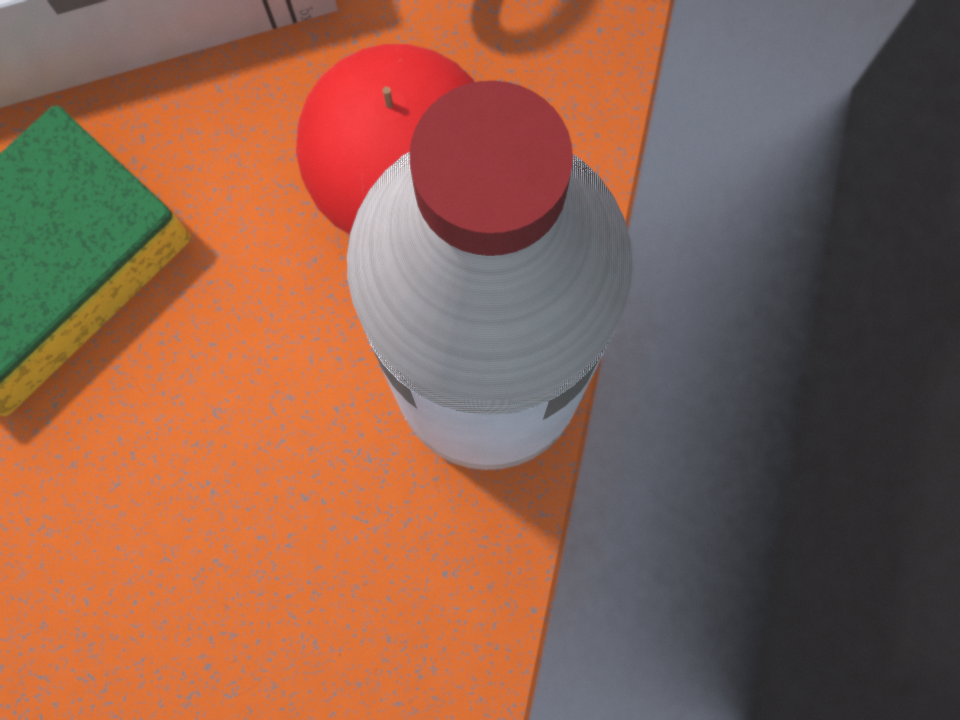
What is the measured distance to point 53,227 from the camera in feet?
1.198

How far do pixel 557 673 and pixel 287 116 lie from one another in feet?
3.198

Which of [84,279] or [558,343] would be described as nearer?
[558,343]

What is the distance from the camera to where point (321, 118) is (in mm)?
342

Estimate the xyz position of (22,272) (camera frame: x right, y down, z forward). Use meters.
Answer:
(-0.161, -0.031, 0.362)

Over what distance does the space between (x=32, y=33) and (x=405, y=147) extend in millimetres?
150

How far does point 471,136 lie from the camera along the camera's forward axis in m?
0.189

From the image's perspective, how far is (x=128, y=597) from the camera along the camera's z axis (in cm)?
36.6

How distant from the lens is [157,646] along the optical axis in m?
0.362

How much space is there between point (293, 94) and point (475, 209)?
24.7 cm

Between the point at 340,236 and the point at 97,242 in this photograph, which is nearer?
the point at 97,242

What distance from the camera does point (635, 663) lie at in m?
1.243

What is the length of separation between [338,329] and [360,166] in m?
0.074

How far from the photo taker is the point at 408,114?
13.20 inches

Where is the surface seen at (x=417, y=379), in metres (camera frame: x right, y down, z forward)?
(-0.015, 0.005, 0.240)

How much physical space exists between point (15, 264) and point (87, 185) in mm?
37

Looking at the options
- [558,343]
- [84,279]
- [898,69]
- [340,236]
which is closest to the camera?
[558,343]

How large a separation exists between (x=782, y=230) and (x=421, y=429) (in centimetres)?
113.0

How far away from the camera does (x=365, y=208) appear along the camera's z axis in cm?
24.5

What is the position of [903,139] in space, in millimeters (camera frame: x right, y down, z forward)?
(465, -242, 1129)

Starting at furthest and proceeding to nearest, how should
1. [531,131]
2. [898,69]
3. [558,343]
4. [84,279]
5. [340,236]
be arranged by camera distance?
[898,69] → [340,236] → [84,279] → [558,343] → [531,131]

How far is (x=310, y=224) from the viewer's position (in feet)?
1.302

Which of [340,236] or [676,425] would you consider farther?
[676,425]
